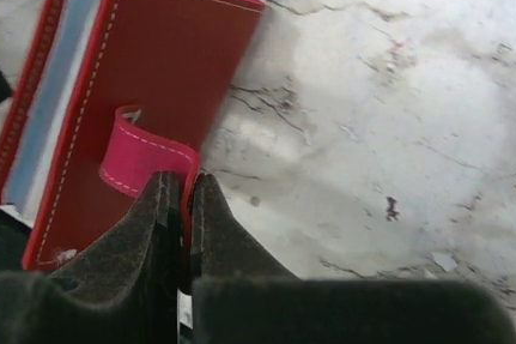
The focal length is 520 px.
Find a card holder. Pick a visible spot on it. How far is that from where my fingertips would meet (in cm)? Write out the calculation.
Where the fingertips would meet: pixel (189, 185), depth ≈ 14.9 cm
Card holder: pixel (146, 26), depth ≈ 15.2 cm
Forward = object depth - fingertip depth = 15.2 - 14.9 = 0.3 cm
Right of the fingertips ≈ -1.3 cm
Down from the fingertips ≈ -4.6 cm
Straight-line distance = √(forward² + right² + down²) = √(0.3² + (-1.3)² + (-4.6)²) = 4.8 cm
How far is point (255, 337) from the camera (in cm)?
3.1
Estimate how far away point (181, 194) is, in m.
0.125
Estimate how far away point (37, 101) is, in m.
0.173
